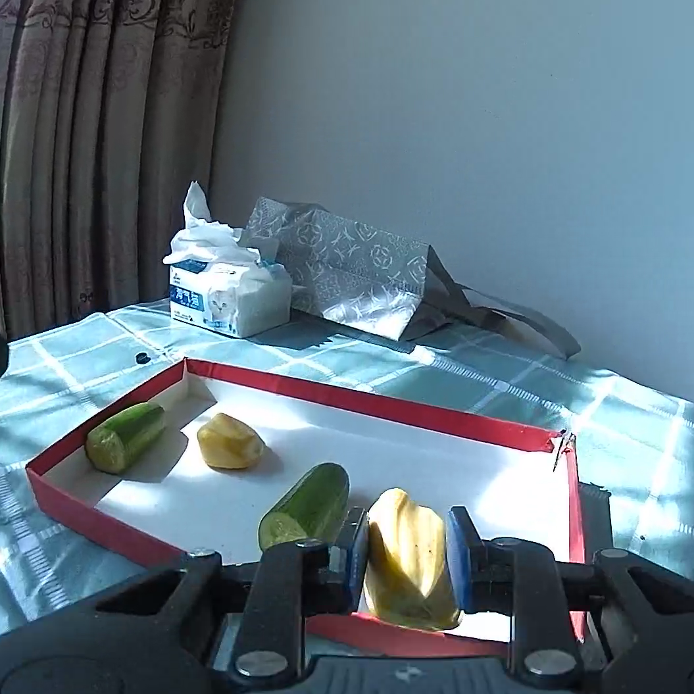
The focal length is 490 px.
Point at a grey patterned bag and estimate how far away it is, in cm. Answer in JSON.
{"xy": [369, 279], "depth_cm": 57.3}
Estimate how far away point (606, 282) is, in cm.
69.8
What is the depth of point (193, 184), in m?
0.54
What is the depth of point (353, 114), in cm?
85.3
